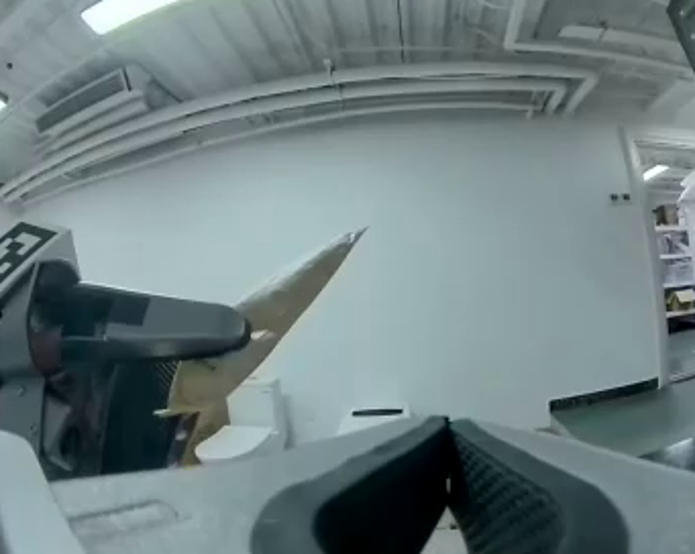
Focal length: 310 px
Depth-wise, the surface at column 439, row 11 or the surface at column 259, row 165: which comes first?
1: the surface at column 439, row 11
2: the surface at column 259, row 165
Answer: 1
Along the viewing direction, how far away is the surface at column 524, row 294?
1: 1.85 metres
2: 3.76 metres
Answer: 1
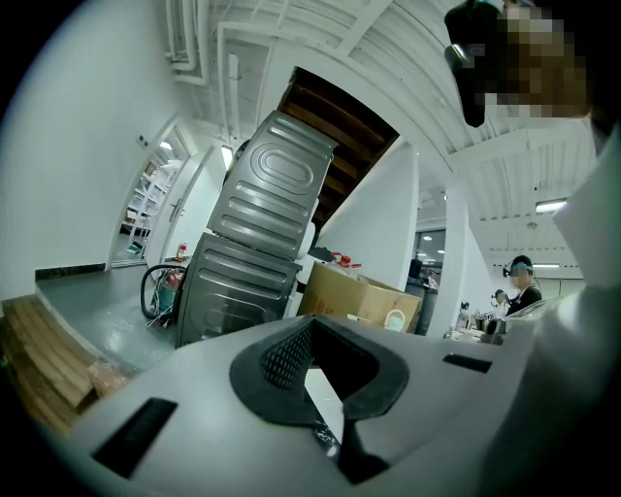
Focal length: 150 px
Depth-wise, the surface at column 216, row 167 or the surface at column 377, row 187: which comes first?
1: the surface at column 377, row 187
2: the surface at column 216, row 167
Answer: 1
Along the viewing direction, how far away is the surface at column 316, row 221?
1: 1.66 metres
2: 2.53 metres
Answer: 2
